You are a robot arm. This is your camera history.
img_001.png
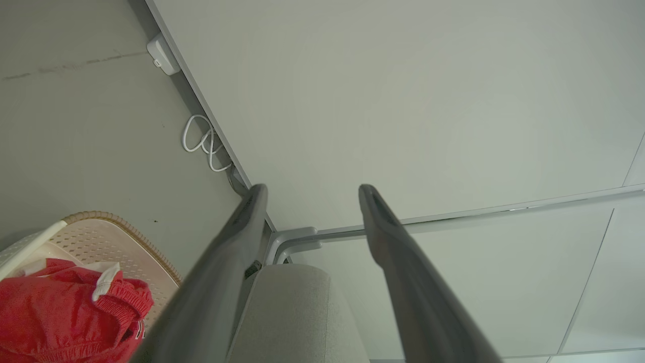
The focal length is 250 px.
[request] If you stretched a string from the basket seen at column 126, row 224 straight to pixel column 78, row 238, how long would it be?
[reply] Close to 6.9 centimeters.
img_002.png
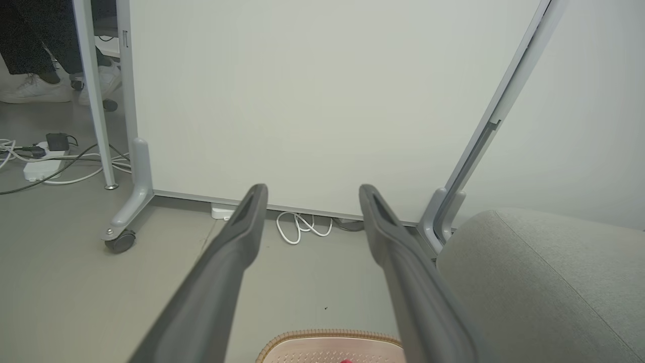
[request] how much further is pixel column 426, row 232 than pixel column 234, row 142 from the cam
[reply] Roughly 19.4 centimeters farther from the camera.
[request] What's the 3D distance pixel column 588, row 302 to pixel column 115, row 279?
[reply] My estimate is 92.8 centimeters.
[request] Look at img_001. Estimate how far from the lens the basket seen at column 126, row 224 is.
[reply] Roughly 35.5 centimeters from the viewpoint.
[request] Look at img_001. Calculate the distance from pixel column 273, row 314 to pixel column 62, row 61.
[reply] My estimate is 69.5 centimeters.
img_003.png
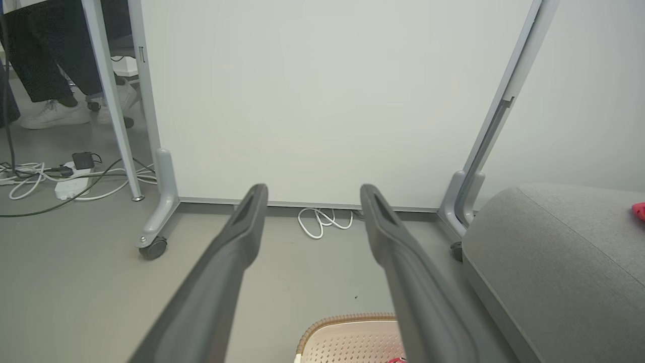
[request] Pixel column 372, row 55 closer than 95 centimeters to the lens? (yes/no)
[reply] Yes.
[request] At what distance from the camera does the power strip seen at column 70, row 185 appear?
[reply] Around 84.7 centimeters.
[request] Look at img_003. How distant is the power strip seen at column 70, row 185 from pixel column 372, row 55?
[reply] Somewhere around 111.4 centimeters.
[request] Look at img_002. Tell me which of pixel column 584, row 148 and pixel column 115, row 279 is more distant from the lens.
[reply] pixel column 584, row 148
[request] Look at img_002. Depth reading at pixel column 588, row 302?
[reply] The camera is 35.6 centimeters from pixel column 588, row 302.
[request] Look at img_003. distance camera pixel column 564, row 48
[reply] That's 66.3 centimeters.
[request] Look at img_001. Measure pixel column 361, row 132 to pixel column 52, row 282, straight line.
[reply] Close to 67.6 centimeters.
